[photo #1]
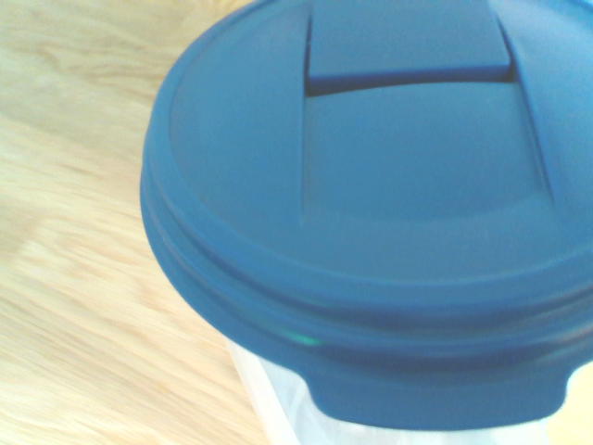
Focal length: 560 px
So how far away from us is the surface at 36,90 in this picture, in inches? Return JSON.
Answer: {"estimate_in": 16.9}
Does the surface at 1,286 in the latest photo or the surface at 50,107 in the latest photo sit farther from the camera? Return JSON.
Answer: {"estimate": "surface at 50,107 in the latest photo"}
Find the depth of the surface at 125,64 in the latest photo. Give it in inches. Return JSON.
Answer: {"estimate_in": 17.4}
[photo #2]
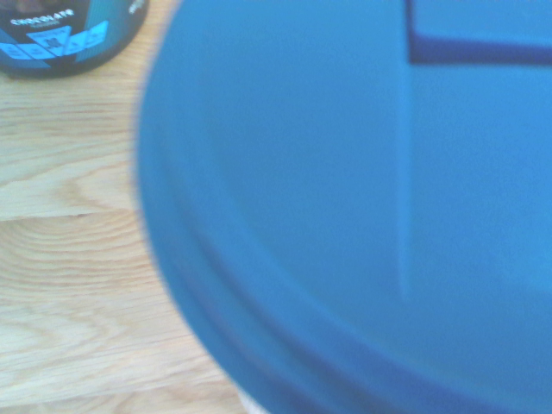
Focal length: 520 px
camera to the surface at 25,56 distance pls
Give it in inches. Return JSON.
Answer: {"estimate_in": 11.3}
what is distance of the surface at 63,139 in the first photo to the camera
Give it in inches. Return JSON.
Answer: {"estimate_in": 16.1}
